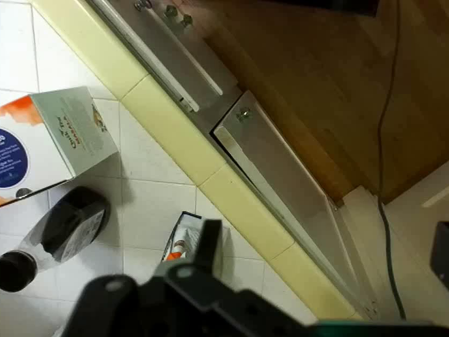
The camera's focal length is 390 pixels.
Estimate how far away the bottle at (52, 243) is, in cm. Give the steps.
Real span ≈ 6.0 cm
Edges: (35, 225), (67, 260)
Span in pixels = √((67 − 35)² + (260 − 225)²) = 47 px
Distance = focal length × real span / span in pixels = 390 × 6.0 / 47 = 49.8 cm
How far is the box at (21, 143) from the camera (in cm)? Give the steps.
Real span ≈ 9.5 cm
Edges: (6, 104), (41, 190)
Span in pixels = √((41 − 6)² + (190 − 104)²) = 93 px
Distance = focal length × real span / span in pixels = 390 × 9.5 / 93 = 39.8 cm
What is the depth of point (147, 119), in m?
0.528
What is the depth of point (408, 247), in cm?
102.2
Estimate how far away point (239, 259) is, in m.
0.594
